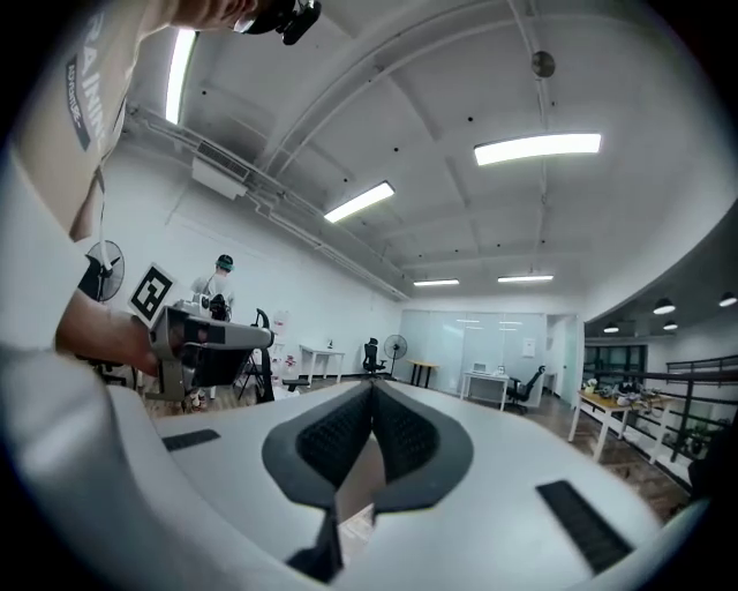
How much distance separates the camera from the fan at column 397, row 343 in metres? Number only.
5.37

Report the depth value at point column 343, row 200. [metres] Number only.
3.23

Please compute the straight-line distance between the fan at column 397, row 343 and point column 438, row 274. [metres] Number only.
2.56

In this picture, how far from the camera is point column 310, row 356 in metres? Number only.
3.54

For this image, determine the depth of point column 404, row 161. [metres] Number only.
2.19

